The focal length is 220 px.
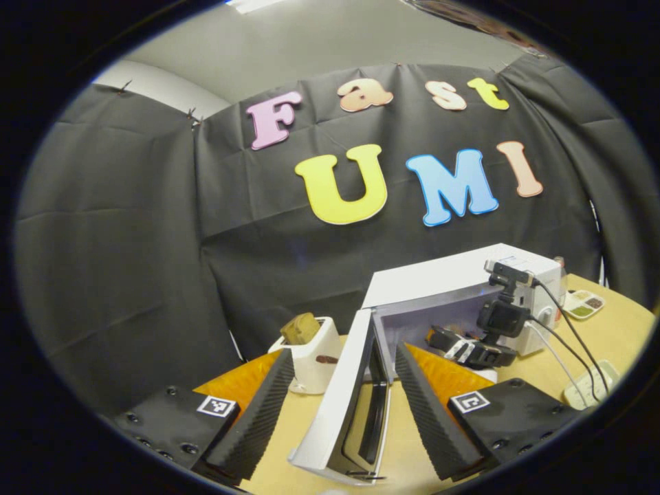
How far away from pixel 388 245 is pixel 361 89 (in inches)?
35.42

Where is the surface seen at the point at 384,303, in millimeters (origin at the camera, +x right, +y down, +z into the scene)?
(103, 120, 393)

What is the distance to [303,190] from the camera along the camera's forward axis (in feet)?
2.705

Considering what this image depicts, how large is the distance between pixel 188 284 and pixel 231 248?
0.244 m

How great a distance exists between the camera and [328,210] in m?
0.807

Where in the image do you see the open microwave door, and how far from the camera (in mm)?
(340, 405), 163 mm

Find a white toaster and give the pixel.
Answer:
[313, 357]

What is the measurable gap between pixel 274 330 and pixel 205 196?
705 mm

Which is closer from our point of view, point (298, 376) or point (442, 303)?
point (442, 303)

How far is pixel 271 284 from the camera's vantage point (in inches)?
31.84

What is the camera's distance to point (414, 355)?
11.7cm

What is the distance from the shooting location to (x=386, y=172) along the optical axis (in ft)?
2.597

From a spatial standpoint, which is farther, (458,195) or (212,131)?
(212,131)

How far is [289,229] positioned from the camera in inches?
31.95

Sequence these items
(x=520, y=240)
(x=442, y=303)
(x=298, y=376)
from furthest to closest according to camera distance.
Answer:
(x=520, y=240) → (x=298, y=376) → (x=442, y=303)

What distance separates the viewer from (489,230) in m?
0.710

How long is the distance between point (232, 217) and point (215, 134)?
0.587 metres

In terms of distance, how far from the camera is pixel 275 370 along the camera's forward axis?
0.344ft

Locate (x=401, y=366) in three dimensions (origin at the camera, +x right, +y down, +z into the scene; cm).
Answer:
(4.6, 8.9, 12.0)
